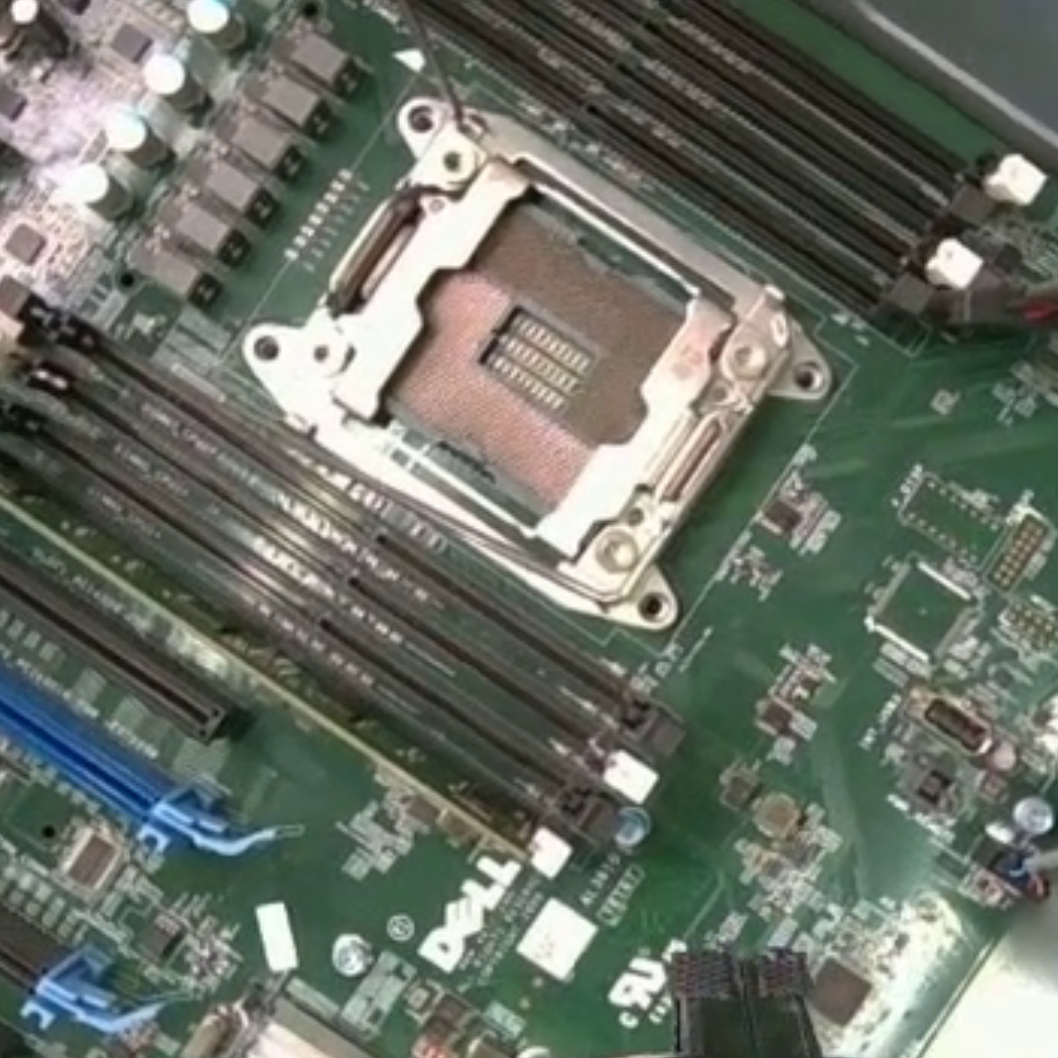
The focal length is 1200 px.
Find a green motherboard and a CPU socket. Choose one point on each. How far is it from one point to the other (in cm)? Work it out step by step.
Green motherboard: pixel (917, 645), depth: about 24.3 cm
CPU socket: pixel (527, 355), depth: about 24.0 cm
Gap across the image: about 9.8 cm
Depth gap = 24.3 - 24.0 = 0.3 cm
Distance = sqrt(gap across the image^2 + depth gap^2) = sqrt(9.8^2 + 0.3^2) = 9.8 cm
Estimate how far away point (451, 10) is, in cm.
23.9
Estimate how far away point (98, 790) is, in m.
0.23
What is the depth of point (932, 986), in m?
0.24
